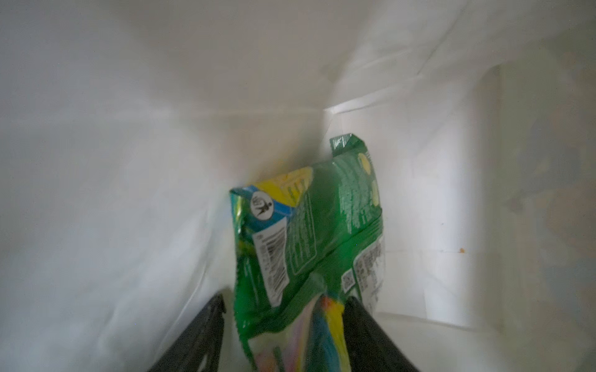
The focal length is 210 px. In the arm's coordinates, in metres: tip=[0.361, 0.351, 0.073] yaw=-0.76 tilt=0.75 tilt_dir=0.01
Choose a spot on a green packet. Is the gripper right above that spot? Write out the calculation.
Green packet: pixel (307, 217)
Spot straight below the gripper: (281, 299)
Error right in the picture ≈ 0.016 m
Error up in the picture ≈ 0.036 m
Picture right, in the arm's axes = (cos(yaw), sin(yaw)) = (cos(-0.76), sin(-0.76)) = (0.725, -0.689)
Picture up, in the arm's axes = (-sin(yaw), cos(yaw)) = (0.689, 0.725)
Move = error right × picture right + error up × picture up = 0.016 × (0.725, -0.689) + 0.036 × (0.689, 0.725) = (0.036, 0.015) m
Target = tip + move = (0.361, 0.351) + (0.036, 0.015) = (0.397, 0.366) m
Length of the move = √(0.036² + 0.015²) = 0.039 m
Lined up (within 0.02 m)? 0.039 ≥ 0.02, so no
